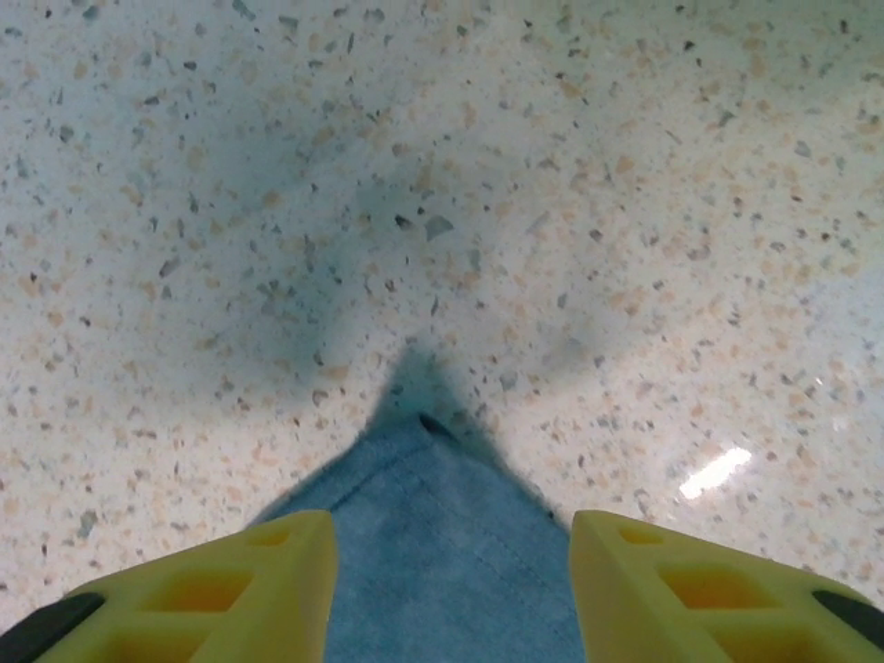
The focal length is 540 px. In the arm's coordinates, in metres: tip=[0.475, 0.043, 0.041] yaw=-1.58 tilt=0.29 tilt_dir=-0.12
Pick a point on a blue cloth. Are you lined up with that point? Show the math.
Blue cloth: at (452, 573)
Going straight down, the gripper lands at: (447, 476)
Offset right in the picture ≈ 0.001 m
Offset up in the picture ≈ -0.025 m
Picture right, in the arm's axes = (cos(yaw), sin(yaw)) = (cos(-1.58), sin(-1.58)) = (-0.009, -1.000)
Picture up, in the arm's axes = (-sin(yaw), cos(yaw)) = (1.000, -0.009)
Move = offset right × picture right + offset up × picture up = 0.001 × (-0.009, -1.000) + (-0.025) × (1.000, -0.009) = (-0.025, -0.001) m
Target = tip + move = (0.475, 0.043) + (-0.025, -0.001) = (0.450, 0.042) m
Length of the move = √((-0.025)² + (-0.001)²) = 0.025 m
Lined up (within 0.02 m)? 0.025 ≥ 0.02, so no
